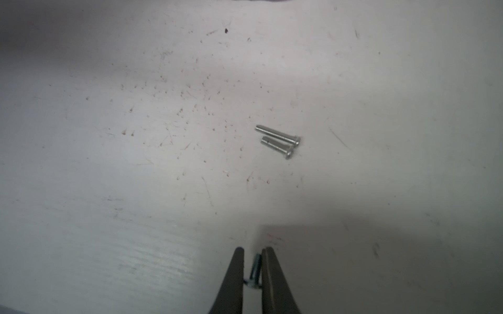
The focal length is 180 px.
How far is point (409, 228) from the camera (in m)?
0.113
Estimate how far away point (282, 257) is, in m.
0.110
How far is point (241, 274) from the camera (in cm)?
7.6
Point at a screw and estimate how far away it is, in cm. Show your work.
Location: (294, 140)
Edge pixels: (255, 129), (299, 142)
Apparent span = sqrt((299 - 255)^2 + (142 - 129)^2) = 46 px
Actual span: about 3.2 cm
Depth = focal length * actual span / apparent span = 180 * 3.2 / 46 = 12.5 cm
